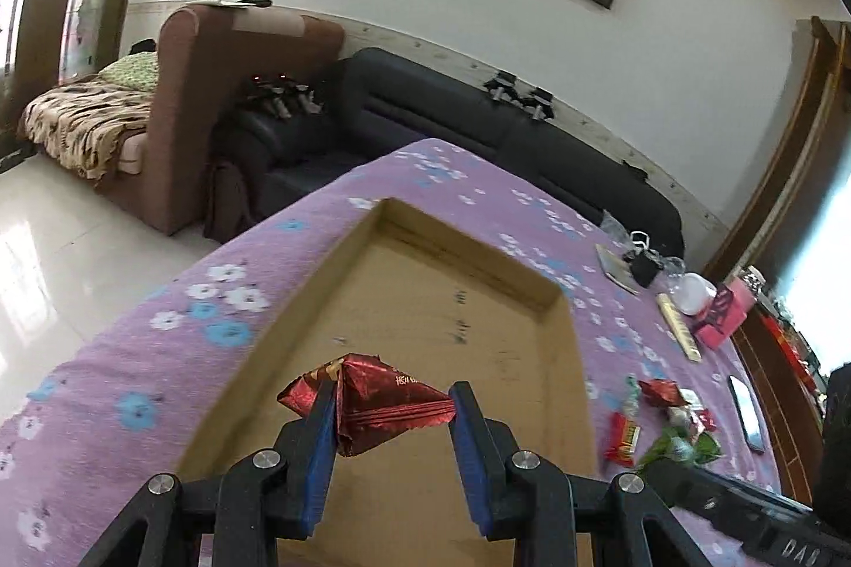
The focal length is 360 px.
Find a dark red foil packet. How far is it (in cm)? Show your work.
Position in the image: (381, 401)
Edges: (348, 353), (380, 443)
Apparent size = √((380 − 348)² + (443 − 353)²) = 96 px
Actual size ≈ 3.4 cm
Depth = focal length × actual size ÷ apparent size = 360 × 3.4 ÷ 96 = 12.8 cm
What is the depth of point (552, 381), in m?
0.274
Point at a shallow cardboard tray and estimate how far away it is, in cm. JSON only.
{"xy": [407, 290], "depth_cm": 30.0}
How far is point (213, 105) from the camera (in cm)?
101.5
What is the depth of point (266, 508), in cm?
6.5
